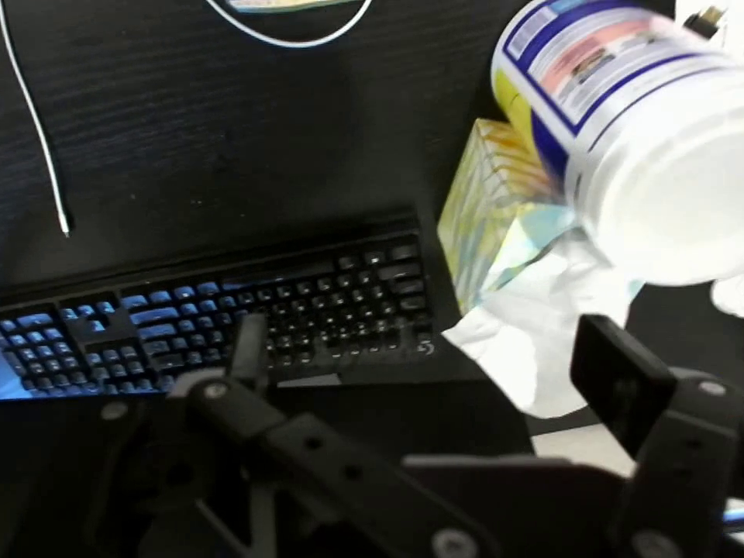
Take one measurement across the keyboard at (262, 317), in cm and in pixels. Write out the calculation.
Actual span: about 43.0 cm
Edge pixels: (3, 357), (427, 292)
Span in pixels = sqrt((427 - 3)^2 + (357 - 292)^2) = 429 px
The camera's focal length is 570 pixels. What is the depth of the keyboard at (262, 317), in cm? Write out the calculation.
Depth = focal length * actual span / span in pixels = 570 * 43.0 / 429 = 57.1 cm
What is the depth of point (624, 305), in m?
0.349
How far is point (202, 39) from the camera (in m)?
0.421
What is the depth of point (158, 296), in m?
0.536
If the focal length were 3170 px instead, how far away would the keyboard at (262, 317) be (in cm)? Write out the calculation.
Depth = focal length * actual span / span in pixels = 3170 * 43.0 / 429 = 317.7 cm
